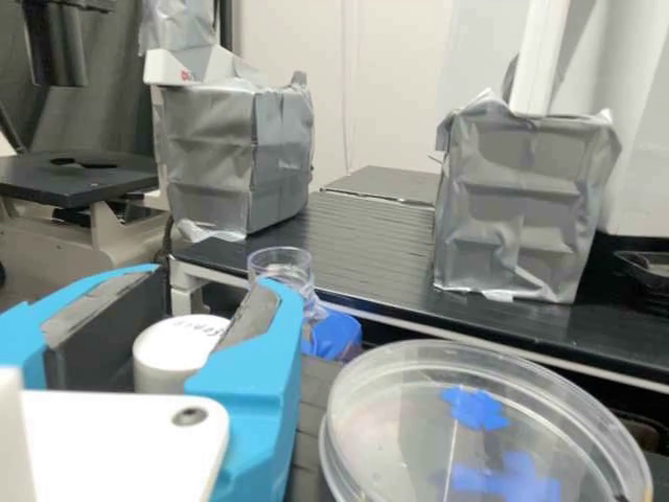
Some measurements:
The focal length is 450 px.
<question>Please verify whether the lens is less than 30 centimetres from the bottle at (281, 267). (yes/no)</question>
<answer>yes</answer>
<question>In this picture, how far from the camera is the spot at pixel (48, 68)?</question>
<answer>42.9 centimetres</answer>
<question>Of the spot at pixel (587, 381) and the spot at pixel (320, 25), which sits deeper in the scene?</question>
<answer>the spot at pixel (320, 25)</answer>
<question>How much distance separates the camera from the spot at pixel (134, 114)?</question>
<answer>131.2 centimetres</answer>
